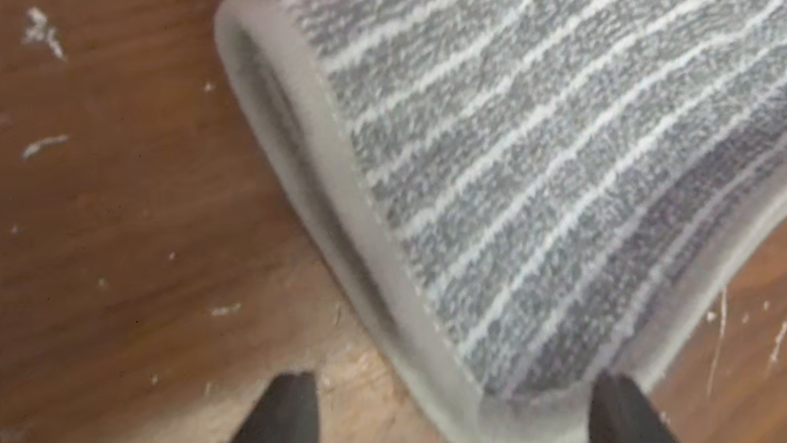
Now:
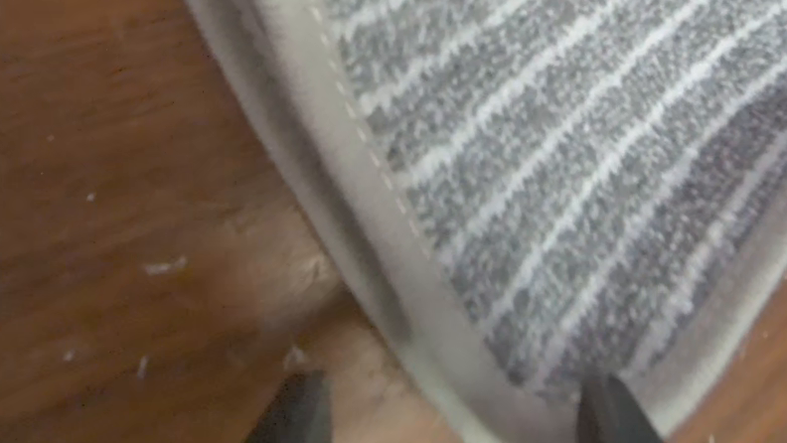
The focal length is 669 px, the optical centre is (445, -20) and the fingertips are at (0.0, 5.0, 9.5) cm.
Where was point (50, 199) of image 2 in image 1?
[143, 258]
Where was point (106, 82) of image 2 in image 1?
[185, 169]
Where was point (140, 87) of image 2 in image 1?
[209, 172]
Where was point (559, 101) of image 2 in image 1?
[523, 172]
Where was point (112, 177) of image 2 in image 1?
[188, 241]
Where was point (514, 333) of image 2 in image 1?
[488, 355]
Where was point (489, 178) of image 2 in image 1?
[466, 232]
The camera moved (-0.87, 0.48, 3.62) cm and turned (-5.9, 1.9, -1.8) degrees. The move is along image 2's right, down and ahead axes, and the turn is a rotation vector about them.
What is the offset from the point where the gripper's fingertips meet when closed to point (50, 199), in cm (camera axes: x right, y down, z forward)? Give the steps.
Match in image 1: (143, 258)
Lens distortion: small
Without the rotation = (143, 258) rotated by (5.9, -1.9, 1.8) degrees = (120, 174)
Shift in x = 120 − 50 = 70 px
Pixels from centre = 120 − 445 = -325 px
Depth = (focal length × move right − pixels from centre × move ahead) ÷ shift = (669 × (-0.87) − (-325) × 3.62) ÷ 70 = (-582.03 − (-1176.5)) ÷ 70 = 594.47 ÷ 70 = 8.5 cm
Right of the camera ≈ -5.1 cm
Down from the camera ≈ 2.6 cm
Offset = (right, down, depth) − fingertips = (-5.1, 2.6, 8.5) − (0.0, 5.0, 9.5) = (-5.1, -2.4, -1.0) cm
Between the fingers? no
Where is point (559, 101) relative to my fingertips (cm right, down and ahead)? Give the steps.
Match in image 1: (523, 172)
Lens distortion: small
Without the rotation = (523, 172) rotated by (5.9, -1.9, 1.8) degrees = (494, 101)
Shift in x = 494 − 559 = -65 px
Pixels from centre = 494 − 445 = 49 px
Depth = (focal length × move right − pixels from centre × move ahead) ÷ shift = (669 × (-0.87) − 49 × 3.62) ÷ (-65) = (-582.03 − 177.38) ÷ (-65) = -759.41 ÷ (-65) = 11.7 cm
Right of the camera = (x − centre x) × depth ÷ focal length = (559 − 445) × 11.7 ÷ 669 = 2.0 cm
Down from the camera = (y − centre y) × depth ÷ focal length = (101 − (-20)) × 11.7 ÷ 669 = 2.1 cm
Offset = (right, down, depth) − fingertips = (2.0, 2.1, 11.7) − (0.0, 5.0, 9.5) = (2.0, -2.9, 2.2) cm
Between the fingers? no
